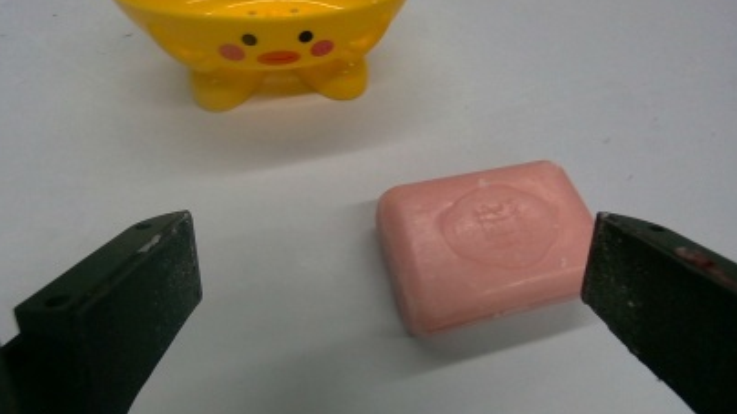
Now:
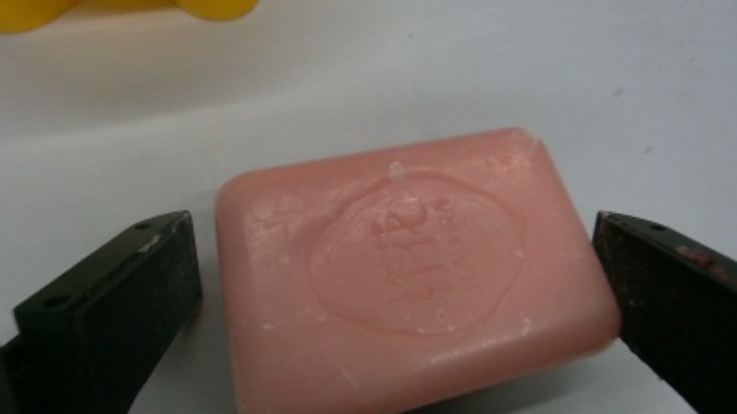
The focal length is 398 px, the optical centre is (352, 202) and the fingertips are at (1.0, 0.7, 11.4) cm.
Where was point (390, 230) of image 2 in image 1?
[484, 213]
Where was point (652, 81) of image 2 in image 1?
[629, 133]
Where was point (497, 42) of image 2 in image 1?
[523, 110]
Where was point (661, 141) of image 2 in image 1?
[638, 171]
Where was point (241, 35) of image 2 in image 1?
[358, 109]
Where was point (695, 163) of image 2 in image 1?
[663, 184]
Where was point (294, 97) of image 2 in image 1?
[398, 146]
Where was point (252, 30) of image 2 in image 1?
[365, 105]
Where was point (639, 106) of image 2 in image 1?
[622, 149]
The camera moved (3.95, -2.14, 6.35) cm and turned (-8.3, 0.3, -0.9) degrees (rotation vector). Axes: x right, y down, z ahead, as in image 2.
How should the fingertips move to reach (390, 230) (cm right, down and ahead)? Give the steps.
In image 1: (484, 213)
Lens distortion: small
Without the rotation = (484, 213) rotated by (8.3, -0.3, 0.9) degrees = (483, 157)
Shift in x = 483 - 390 = 93 px
Pixels from centre = 483 - 352 = 131 px
Depth = (focal length * move right - pixels from centre * move ahead) / shift = (398 * 3.95 - 131 * 6.35) / 93 = (1572.1 - 831.85) / 93 = 740.25 / 93 = 8.0 cm
Right of the camera = (x - centre x) * depth / focal length = (390 - 352) * 8.0 / 398 = 0.8 cm
Down from the camera = (y - centre y) * depth / focal length = (230 - 202) * 8.0 / 398 = 0.6 cm
From the fingertips = (right, down, depth) - fingertips = (0.8, 0.6, 8.0) - (1.0, 0.7, 11.4) = (-0.2, -0.1, -3.4) cm
Between the fingers? maybe
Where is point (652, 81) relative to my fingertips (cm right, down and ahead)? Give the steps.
In image 1: (629, 133)
Lens distortion: small, but the point shifts too little to triangulate reliably
Depth by eye ≈ 13.7 cm
Right of the camera ≈ 10.5 cm
Down from the camera ≈ -4.3 cm
From the fingertips = (right, down, depth) - fingertips = (10.5, -4.3, 13.7) - (1.0, 0.7, 11.4) = (9.5, -5.0, 2.3) cm
Between the fingers? no
